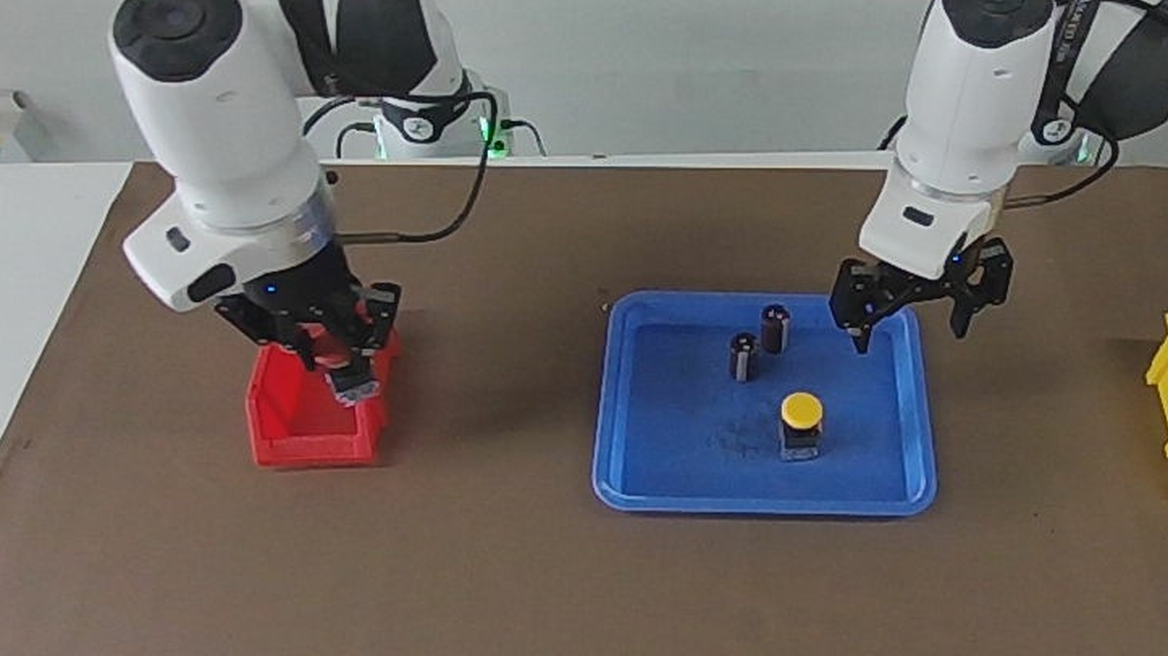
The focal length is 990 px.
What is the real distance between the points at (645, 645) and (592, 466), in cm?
18.6
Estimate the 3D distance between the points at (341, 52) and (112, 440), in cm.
59.4
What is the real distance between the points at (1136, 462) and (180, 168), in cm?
86.9
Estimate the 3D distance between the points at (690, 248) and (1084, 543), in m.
0.54
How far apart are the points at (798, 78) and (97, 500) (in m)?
1.40
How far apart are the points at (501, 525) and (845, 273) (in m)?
0.42
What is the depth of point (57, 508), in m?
0.95
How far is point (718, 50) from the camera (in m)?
1.86
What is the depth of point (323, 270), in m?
0.71
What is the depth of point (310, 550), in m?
0.93
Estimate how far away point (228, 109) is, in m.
0.56
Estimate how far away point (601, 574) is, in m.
0.93
